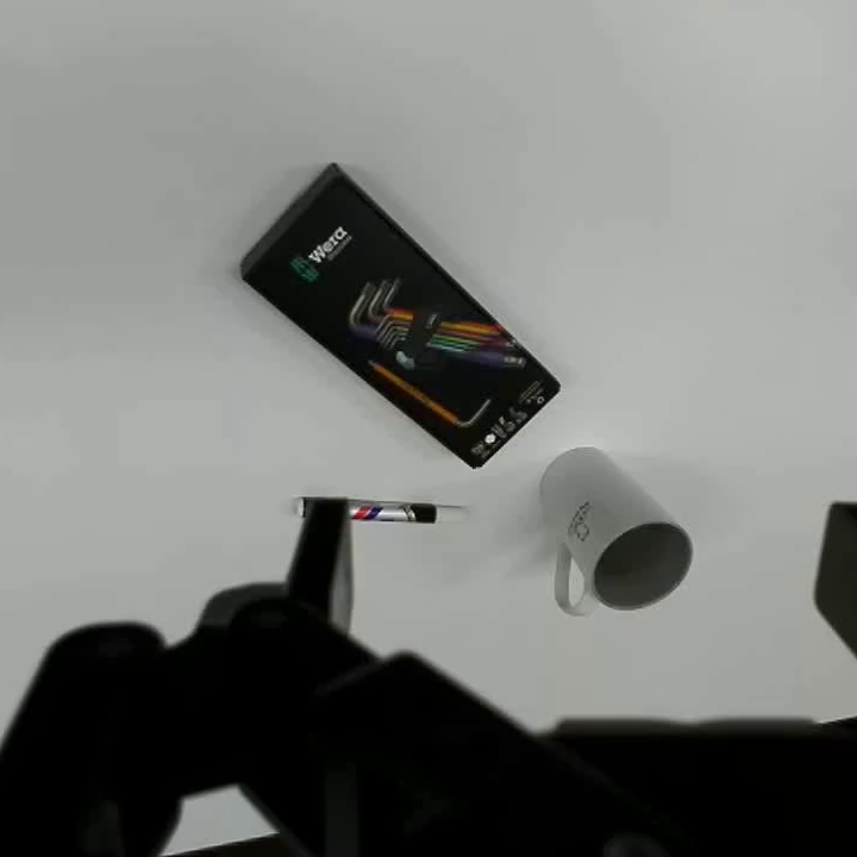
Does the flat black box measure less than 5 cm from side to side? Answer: No
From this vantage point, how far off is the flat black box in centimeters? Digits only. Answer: 61.7
